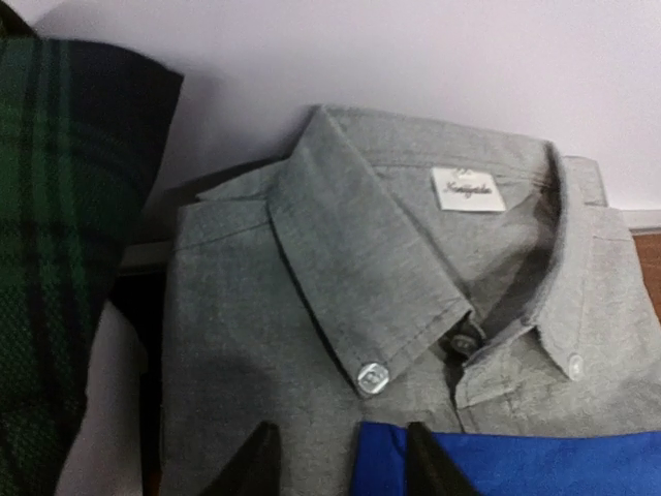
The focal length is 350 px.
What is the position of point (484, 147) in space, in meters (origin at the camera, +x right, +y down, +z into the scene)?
(0.075, -0.057, 0.161)

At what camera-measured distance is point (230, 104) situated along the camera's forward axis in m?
0.154

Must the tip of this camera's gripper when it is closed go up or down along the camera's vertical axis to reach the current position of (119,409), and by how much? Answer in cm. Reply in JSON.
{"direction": "down", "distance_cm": 2.1}

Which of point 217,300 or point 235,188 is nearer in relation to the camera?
point 217,300

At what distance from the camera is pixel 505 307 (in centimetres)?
13.3

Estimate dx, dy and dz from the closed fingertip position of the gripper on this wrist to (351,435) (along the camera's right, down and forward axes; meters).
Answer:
(0.004, 0.013, 0.025)

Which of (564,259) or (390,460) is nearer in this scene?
(390,460)

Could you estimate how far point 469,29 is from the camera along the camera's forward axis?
12.6 cm

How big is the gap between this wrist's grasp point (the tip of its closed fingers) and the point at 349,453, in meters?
0.028

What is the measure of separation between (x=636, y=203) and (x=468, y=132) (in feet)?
0.749

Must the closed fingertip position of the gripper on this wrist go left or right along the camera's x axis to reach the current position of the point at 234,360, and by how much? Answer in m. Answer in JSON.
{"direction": "left", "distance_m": 0.043}

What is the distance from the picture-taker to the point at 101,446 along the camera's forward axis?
0.113 m

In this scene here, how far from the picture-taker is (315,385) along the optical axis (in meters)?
0.129

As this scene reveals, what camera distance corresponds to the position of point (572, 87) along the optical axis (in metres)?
0.149

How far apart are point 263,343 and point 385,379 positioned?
5.0 cm

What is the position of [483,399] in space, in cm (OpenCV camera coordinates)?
(5.8, 5.7, 12.4)

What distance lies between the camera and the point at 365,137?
0.488 ft

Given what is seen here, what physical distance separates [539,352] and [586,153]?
0.156m

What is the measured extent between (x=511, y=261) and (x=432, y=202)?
0.045 m

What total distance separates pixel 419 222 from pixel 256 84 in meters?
0.098

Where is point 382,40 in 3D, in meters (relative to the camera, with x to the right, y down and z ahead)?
(0.019, -0.096, 0.132)

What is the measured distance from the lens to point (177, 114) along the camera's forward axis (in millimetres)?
151

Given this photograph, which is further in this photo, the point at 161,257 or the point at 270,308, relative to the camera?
the point at 161,257

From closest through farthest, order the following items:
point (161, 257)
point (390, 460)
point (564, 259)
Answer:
point (390, 460) < point (564, 259) < point (161, 257)

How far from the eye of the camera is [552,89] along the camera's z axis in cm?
15.1

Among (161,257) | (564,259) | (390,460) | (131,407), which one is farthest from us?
(161,257)

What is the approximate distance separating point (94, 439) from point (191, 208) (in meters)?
0.115
